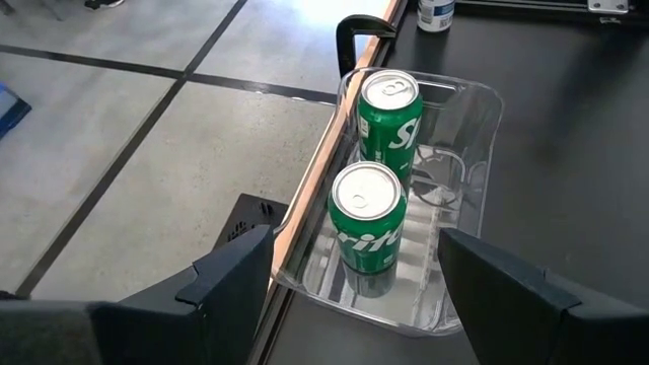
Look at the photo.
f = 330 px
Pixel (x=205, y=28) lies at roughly 2.10 m from the camera.
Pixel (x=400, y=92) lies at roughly 0.31 m from the camera.
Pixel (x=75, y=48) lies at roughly 2.19 m from the camera.
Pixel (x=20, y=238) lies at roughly 1.46 m from the camera.
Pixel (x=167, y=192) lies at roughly 1.48 m from the camera.
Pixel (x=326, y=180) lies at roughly 0.41 m from the camera.
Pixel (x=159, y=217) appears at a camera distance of 1.42 m.
